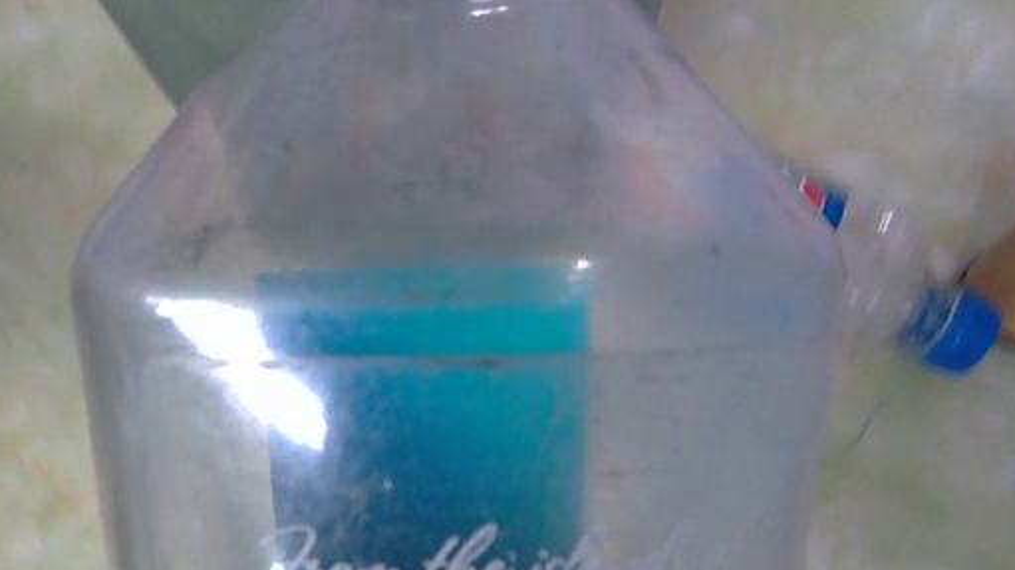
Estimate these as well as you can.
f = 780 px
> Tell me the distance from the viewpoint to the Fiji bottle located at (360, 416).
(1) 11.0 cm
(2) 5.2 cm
2
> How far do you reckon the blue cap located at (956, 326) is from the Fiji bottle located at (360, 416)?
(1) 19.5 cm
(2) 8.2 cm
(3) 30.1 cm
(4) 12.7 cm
3
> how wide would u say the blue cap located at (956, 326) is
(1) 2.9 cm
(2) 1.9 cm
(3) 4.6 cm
1
